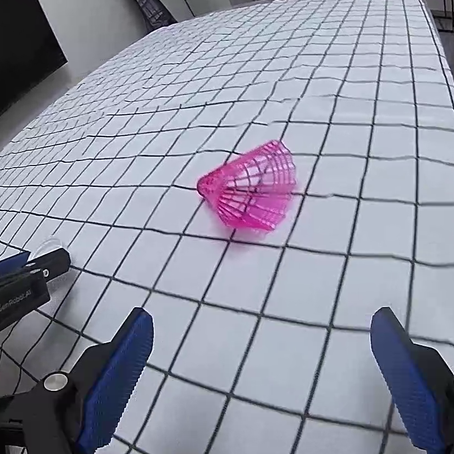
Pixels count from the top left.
the pink shuttlecock @ [249, 192] measured width:
63 millimetres.
